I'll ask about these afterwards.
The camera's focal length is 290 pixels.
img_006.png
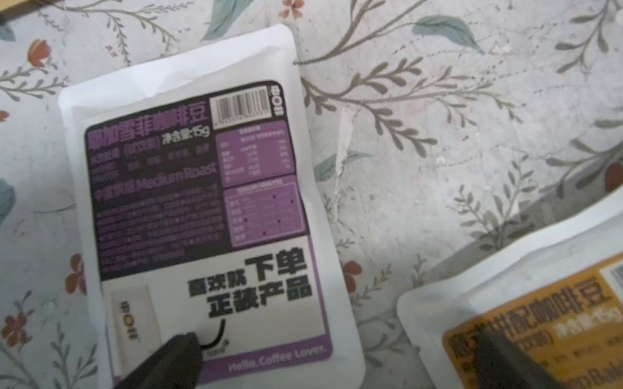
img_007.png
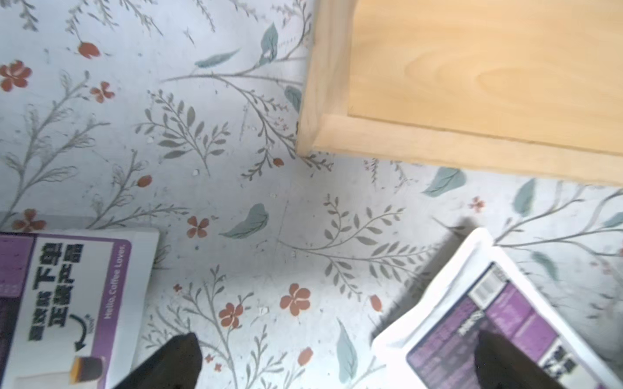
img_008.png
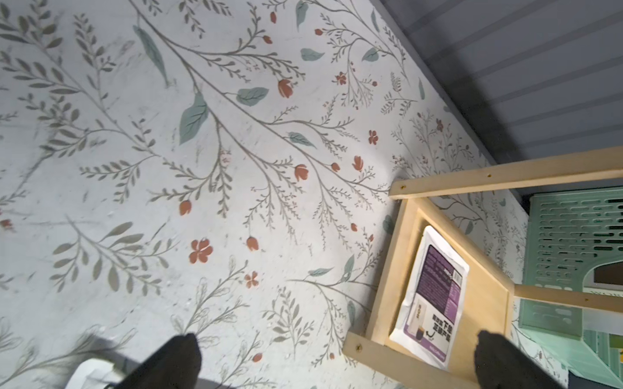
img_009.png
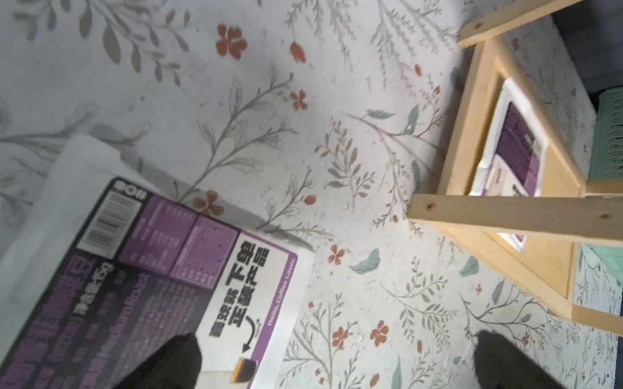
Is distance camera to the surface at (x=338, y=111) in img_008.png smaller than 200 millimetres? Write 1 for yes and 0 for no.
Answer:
0
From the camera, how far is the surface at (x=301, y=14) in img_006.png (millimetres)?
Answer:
116 millimetres
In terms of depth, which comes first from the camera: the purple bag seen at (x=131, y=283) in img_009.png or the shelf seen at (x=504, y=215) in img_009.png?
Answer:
the purple bag
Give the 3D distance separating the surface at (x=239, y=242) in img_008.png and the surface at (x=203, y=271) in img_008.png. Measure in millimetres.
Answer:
31 millimetres
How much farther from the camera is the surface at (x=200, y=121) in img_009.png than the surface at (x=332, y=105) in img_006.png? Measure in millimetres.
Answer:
33 millimetres
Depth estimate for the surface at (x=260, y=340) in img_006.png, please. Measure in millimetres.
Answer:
101 millimetres
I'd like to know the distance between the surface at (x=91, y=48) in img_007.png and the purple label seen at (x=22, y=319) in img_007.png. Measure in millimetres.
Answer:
138 millimetres
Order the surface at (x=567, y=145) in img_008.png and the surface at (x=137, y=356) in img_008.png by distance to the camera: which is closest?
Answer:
the surface at (x=137, y=356) in img_008.png
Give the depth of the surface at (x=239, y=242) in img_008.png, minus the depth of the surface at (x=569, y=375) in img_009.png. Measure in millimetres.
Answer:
-162 millimetres
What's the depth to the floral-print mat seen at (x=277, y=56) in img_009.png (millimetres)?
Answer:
164 millimetres
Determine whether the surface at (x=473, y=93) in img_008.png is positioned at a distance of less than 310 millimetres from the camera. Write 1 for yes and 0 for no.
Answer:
0
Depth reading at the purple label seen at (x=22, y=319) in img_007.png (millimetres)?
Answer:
146 millimetres
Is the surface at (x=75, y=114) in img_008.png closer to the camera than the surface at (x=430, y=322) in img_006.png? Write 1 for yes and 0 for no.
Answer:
0
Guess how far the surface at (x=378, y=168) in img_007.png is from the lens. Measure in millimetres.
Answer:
185 millimetres
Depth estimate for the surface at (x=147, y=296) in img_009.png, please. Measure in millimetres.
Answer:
122 millimetres
